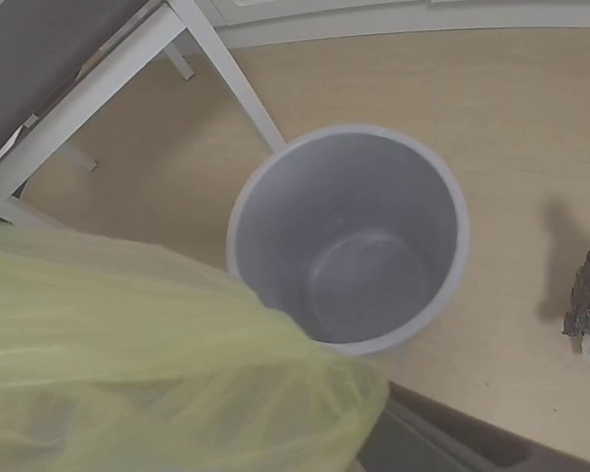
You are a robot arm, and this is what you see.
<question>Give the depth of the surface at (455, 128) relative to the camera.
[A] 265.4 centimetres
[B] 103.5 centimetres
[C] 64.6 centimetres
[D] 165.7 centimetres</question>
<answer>[C]</answer>
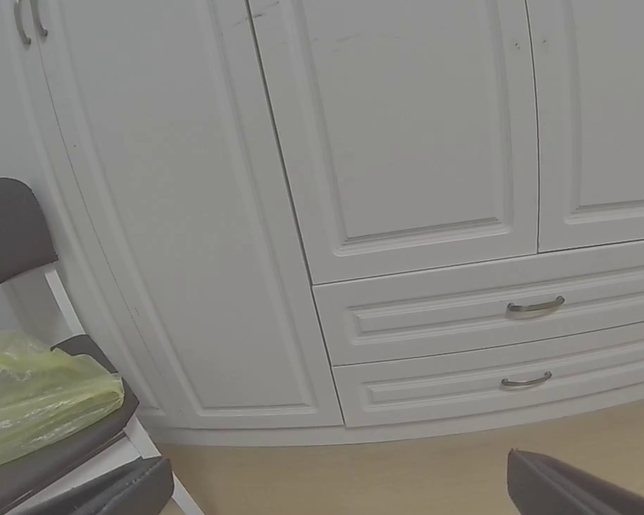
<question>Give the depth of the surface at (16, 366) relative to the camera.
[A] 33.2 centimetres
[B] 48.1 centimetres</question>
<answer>[B]</answer>
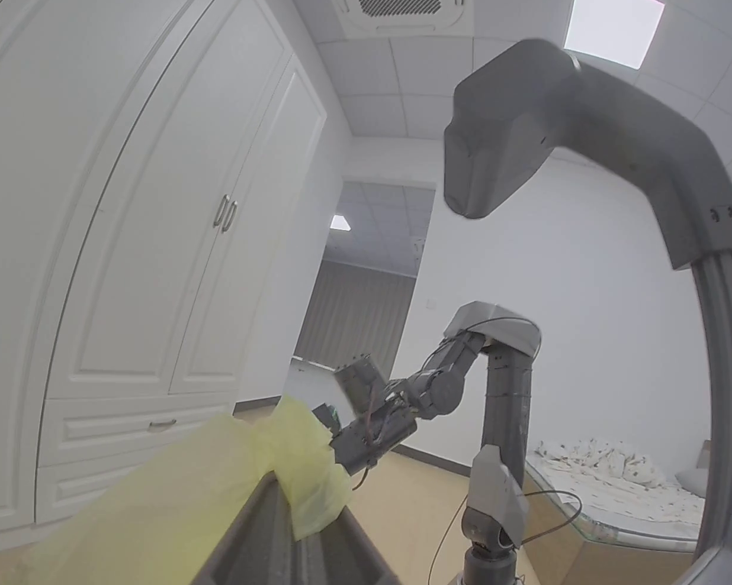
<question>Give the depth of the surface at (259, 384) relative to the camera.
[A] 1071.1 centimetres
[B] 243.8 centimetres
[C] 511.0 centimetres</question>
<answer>[B]</answer>
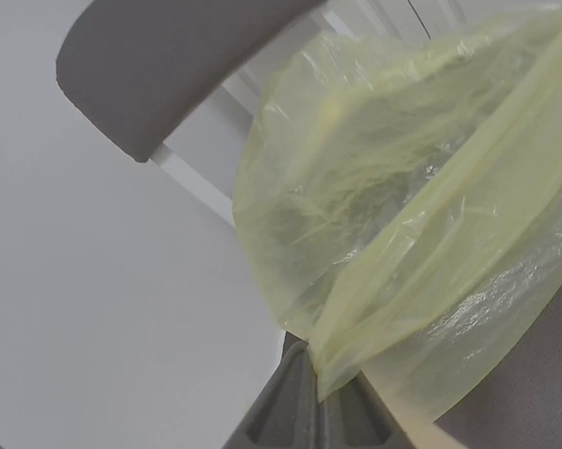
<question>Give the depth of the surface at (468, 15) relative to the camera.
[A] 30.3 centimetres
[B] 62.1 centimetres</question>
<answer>[A]</answer>
